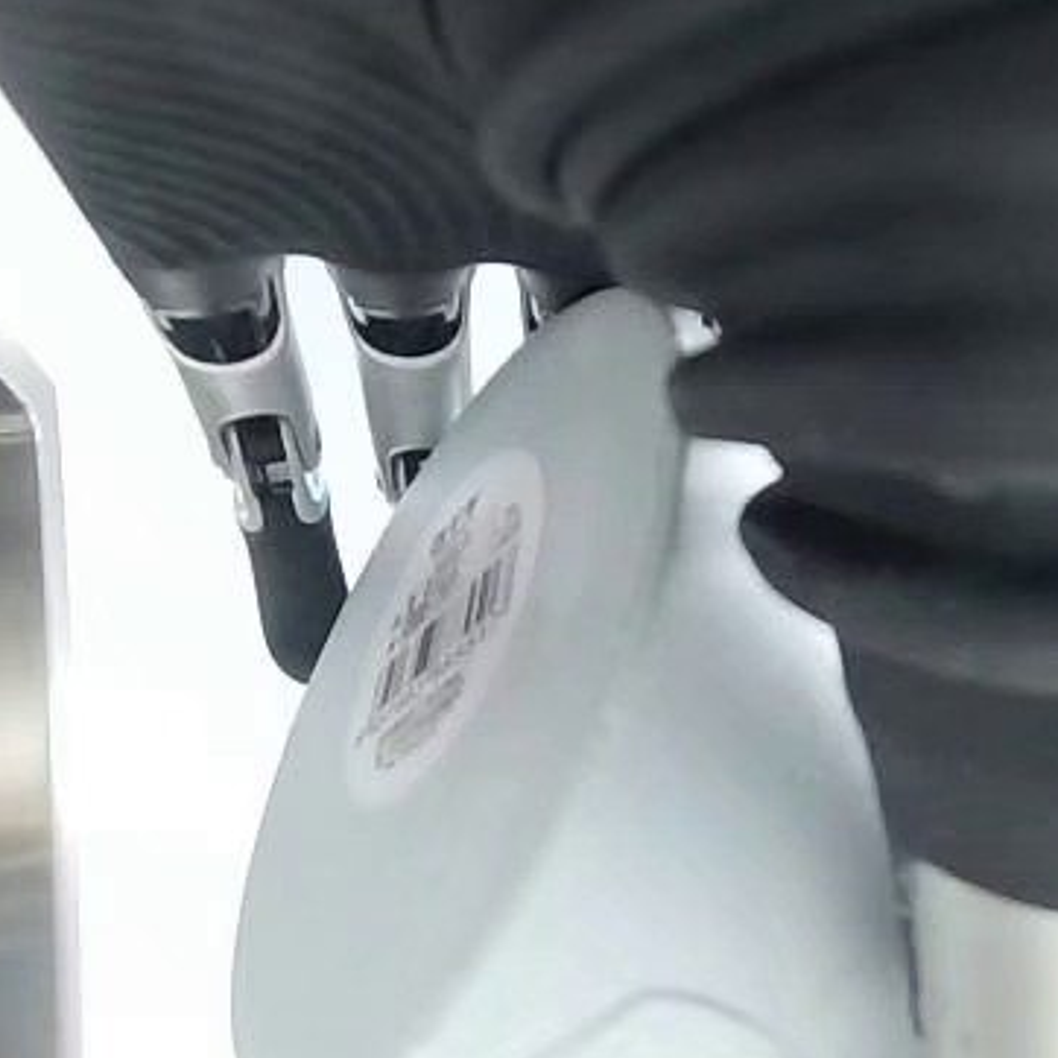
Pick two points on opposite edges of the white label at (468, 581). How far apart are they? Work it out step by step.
True span ~ 4.5 cm
Endpoints: (369, 805), (525, 455)
Apparent span = sqrt((525 - 369)**2 + (805 - 455)**2) = 383 px
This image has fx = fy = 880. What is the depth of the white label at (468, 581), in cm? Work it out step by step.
Depth = focal length * true span / apparent span = 880 * 4.5 / 383 = 10.3 cm
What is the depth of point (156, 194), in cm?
8.8
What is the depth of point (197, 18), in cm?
6.2
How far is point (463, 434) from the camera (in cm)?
12.1
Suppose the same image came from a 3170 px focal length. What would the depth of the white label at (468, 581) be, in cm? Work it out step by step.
Depth = focal length * true span / apparent span = 3170 * 4.5 / 383 = 37.2 cm
